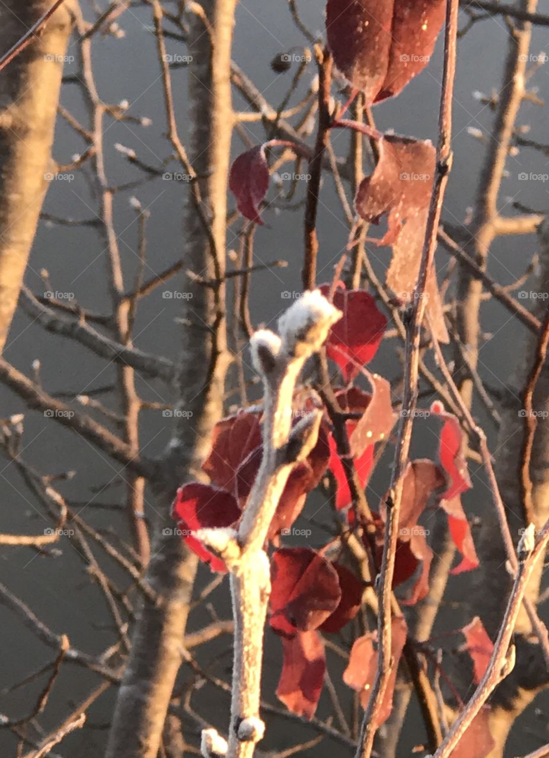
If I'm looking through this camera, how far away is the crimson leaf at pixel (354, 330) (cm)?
The crimson leaf at pixel (354, 330) sits about 28.9 centimeters away.
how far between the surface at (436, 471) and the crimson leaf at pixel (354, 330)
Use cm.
About 4.9 centimeters apart.
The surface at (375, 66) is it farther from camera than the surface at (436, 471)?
Nope
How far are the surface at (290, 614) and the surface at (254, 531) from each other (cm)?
About 11.0 centimeters, straight-line.
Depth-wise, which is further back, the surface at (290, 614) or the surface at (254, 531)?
That would be the surface at (290, 614).
